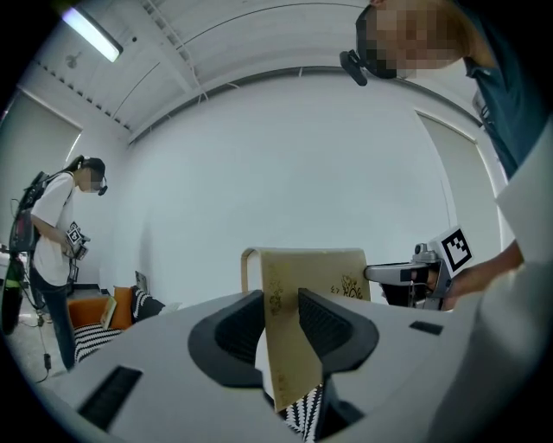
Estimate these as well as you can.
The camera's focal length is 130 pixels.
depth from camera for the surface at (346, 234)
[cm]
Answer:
Around 52.4 cm
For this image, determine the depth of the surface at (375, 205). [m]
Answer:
Around 0.514 m
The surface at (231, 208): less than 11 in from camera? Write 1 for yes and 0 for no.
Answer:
0
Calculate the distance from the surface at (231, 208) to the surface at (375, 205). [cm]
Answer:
Around 70.7 cm
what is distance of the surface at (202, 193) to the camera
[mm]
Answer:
Around 718 mm
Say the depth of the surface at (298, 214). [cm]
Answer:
Around 58.2 cm
